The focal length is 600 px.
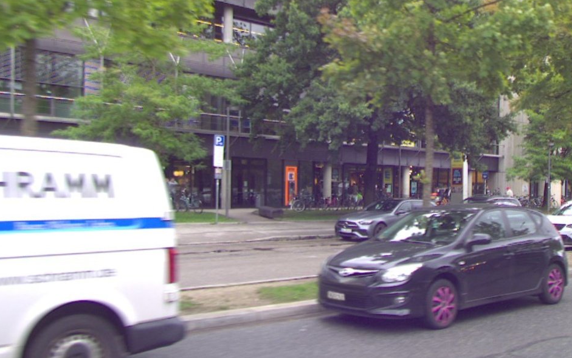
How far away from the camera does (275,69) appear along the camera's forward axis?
25.2 metres

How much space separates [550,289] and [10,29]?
7607 mm

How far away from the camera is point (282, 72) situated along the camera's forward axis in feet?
83.6

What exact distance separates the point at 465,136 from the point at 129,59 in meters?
15.4

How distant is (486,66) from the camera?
9557 mm

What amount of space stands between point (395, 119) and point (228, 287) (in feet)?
67.1

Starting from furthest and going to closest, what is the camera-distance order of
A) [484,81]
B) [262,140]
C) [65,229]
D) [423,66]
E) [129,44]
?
[262,140] → [484,81] → [423,66] → [129,44] → [65,229]

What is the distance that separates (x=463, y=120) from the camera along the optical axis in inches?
978

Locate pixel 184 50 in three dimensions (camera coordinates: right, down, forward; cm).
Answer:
(-120, -149, 752)

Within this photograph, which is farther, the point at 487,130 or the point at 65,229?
the point at 487,130

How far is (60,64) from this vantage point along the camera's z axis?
30564 mm

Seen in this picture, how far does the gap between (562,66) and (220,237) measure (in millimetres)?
11341

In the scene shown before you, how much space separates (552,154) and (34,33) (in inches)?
1542

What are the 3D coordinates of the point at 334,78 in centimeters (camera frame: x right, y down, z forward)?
(84, -162, 1017)

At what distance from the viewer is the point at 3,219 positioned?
14.4 ft

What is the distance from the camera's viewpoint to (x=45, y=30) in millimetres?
6737

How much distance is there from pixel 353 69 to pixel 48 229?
6.54 meters

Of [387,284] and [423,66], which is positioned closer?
[387,284]

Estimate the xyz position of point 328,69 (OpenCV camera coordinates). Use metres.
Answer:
(0.74, -1.78, 10.22)

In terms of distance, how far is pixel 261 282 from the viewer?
9.65 metres

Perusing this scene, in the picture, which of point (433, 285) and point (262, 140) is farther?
point (262, 140)

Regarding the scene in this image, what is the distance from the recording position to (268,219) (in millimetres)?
26942

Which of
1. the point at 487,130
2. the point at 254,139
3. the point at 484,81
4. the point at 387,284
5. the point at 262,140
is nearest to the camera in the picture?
the point at 387,284
